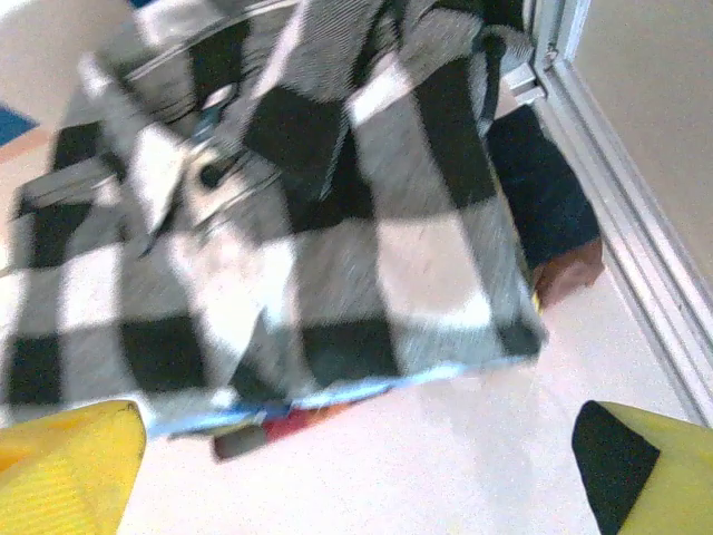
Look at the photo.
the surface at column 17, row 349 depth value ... 215 mm
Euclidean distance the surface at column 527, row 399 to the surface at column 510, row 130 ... 190 mm
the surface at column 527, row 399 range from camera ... 307 mm
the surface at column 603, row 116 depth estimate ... 332 mm
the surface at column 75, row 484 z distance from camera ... 73 mm
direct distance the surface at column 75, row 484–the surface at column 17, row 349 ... 187 mm
